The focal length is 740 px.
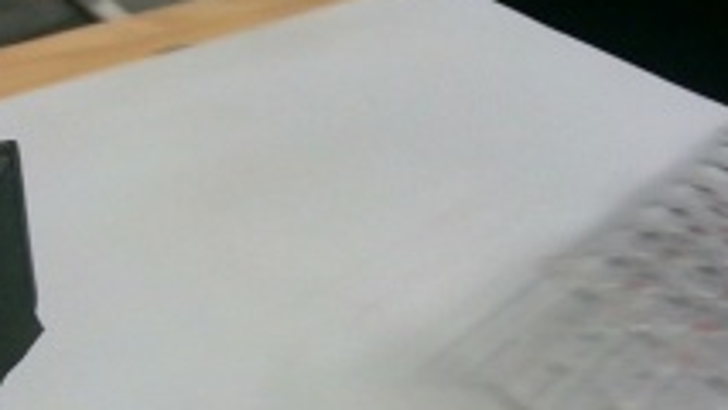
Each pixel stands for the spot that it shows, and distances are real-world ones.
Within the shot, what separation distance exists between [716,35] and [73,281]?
3.089 ft

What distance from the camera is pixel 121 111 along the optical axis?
42.4 centimetres

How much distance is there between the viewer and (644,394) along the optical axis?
31.4 centimetres

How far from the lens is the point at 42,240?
33.4 centimetres

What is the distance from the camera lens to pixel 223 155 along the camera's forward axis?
40.4cm

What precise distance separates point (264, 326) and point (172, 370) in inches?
1.69

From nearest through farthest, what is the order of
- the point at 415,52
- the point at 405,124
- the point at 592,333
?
1. the point at 592,333
2. the point at 405,124
3. the point at 415,52

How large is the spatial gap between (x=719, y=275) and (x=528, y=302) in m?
0.105

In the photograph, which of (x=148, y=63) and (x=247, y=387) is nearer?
(x=247, y=387)

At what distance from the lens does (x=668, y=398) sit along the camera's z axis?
1.034 ft

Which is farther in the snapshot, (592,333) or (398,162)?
(398,162)

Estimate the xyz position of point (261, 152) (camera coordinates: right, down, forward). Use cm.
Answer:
(-5.8, -3.0, 41.1)

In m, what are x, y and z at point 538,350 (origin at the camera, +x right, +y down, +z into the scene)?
(0.073, 0.061, 0.326)

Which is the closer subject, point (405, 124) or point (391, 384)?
point (391, 384)

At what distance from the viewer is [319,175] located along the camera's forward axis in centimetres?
40.1

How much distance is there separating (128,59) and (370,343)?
0.299m

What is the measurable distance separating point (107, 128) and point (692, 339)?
31.4 centimetres

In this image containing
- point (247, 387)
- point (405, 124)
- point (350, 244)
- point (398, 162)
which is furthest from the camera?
point (405, 124)

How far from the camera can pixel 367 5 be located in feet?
1.913

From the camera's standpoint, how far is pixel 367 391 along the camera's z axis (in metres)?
0.297

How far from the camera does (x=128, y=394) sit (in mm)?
278

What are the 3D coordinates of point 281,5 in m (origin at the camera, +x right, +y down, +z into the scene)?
(-0.069, -0.167, 0.606)

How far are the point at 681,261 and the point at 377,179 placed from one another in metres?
0.159
